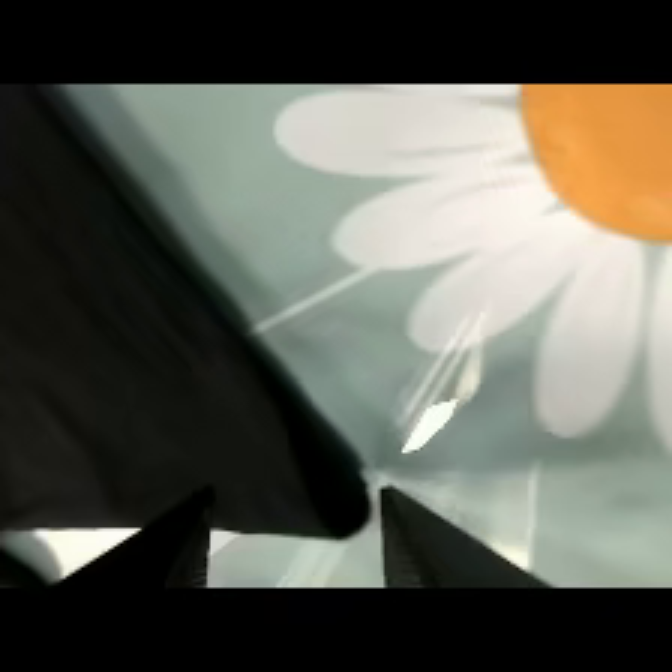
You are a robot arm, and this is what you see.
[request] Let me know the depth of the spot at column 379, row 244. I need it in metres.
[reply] 0.136 m.
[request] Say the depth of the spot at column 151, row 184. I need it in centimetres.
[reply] 15.8 cm.
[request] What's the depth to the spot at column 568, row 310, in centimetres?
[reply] 12.4 cm.
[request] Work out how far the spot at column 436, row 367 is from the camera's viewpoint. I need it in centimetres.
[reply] 15.2 cm.
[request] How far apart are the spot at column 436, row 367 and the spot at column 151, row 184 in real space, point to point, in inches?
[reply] 3.0 in.
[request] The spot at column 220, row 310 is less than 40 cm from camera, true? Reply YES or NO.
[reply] YES.
